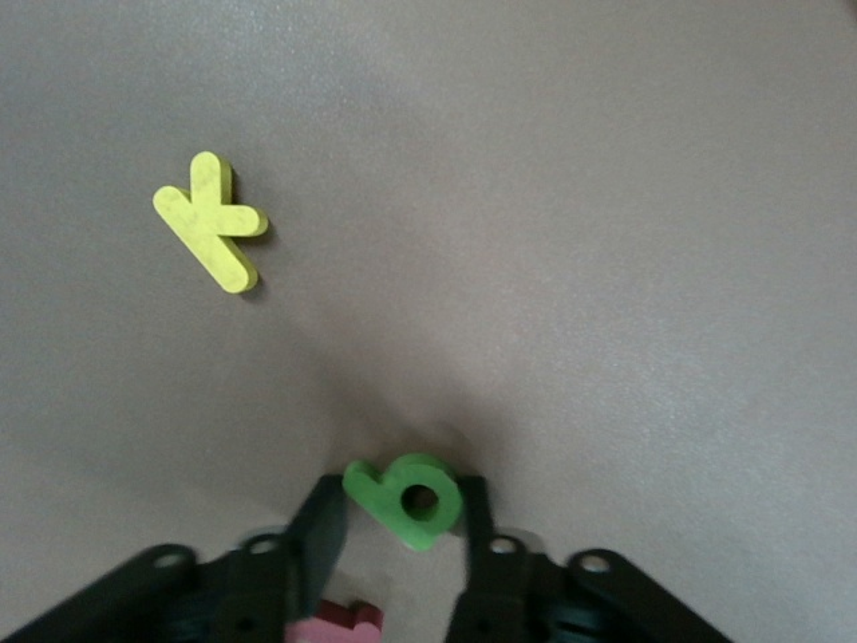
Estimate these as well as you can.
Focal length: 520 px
Query: Could you estimate how far the red-pink letter located at (340, 624) is from the fingertips of the gripper? (Unit: cm)
Result: 3.3 centimetres
Query: Operator question: how far should I jog the arm left/right and up/down to center on the green letter located at (409, 500)? (Unit: cm)
Result: Right: 0.3 centimetres and up: 1.3 centimetres
